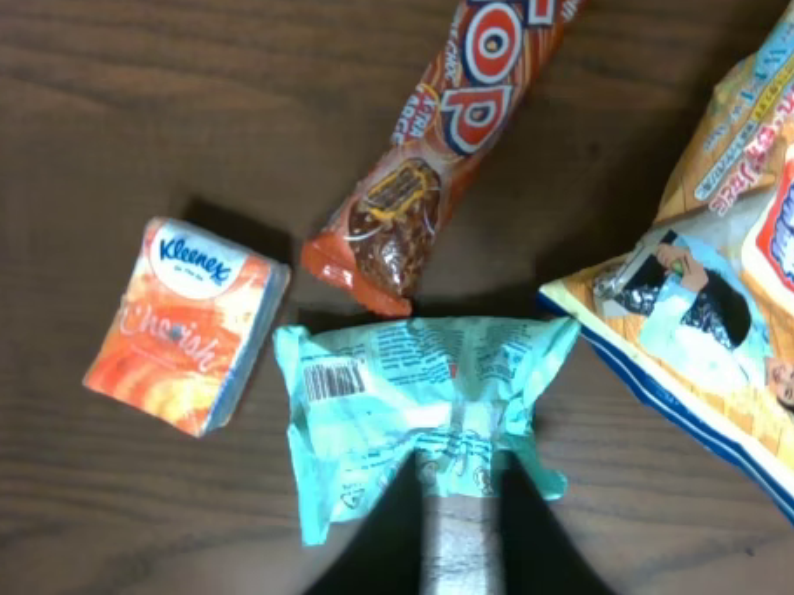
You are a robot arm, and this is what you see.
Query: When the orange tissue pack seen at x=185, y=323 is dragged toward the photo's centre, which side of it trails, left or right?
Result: left
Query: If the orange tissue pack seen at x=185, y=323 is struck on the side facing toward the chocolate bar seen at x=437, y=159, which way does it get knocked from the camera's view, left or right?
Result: left
